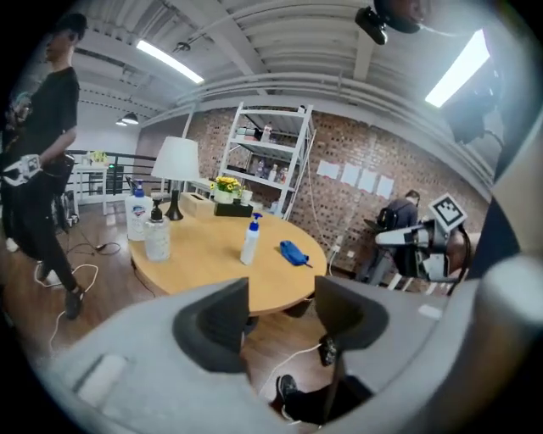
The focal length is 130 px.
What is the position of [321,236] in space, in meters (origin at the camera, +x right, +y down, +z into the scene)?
(0.664, 0.339, 1.814)

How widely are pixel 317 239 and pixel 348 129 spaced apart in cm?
170.6

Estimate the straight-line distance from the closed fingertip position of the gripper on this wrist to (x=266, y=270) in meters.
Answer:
0.31

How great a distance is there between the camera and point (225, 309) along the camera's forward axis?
5.8 centimetres

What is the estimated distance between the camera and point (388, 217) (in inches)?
49.24

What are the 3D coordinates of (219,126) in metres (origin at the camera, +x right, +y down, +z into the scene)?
(-1.213, -1.840, 2.238)

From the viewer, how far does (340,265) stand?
1.75 metres

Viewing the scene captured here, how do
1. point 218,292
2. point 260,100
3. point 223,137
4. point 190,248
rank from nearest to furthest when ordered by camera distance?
1. point 218,292
2. point 190,248
3. point 260,100
4. point 223,137

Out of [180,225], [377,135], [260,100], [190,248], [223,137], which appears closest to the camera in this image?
[190,248]

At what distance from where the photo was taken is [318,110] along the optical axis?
160.5 cm

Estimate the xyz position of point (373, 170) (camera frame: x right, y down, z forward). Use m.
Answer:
(1.344, -0.604, 1.479)

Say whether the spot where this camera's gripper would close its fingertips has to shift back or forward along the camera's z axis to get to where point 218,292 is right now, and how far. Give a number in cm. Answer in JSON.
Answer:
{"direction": "back", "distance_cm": 4.9}

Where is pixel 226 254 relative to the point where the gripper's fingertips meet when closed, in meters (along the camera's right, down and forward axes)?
(-0.180, 0.085, 0.294)

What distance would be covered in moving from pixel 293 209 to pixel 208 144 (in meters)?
2.30

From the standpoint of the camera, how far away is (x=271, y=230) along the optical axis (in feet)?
2.49

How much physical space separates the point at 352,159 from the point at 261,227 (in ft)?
5.38

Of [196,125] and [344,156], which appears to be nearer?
[344,156]

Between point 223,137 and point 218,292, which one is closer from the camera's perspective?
point 218,292

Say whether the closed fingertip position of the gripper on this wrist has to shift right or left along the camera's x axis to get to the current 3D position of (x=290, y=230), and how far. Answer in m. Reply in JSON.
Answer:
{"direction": "right", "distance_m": 0.083}

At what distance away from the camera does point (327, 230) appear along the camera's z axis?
1.78 m

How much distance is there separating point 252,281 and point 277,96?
2685 mm

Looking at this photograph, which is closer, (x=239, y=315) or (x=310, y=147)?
(x=239, y=315)

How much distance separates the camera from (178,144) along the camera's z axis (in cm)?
37.5

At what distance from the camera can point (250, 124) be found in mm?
2001

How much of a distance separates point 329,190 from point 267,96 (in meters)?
2.03

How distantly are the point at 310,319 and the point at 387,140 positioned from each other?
95.43 inches

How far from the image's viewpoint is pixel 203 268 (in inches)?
12.15
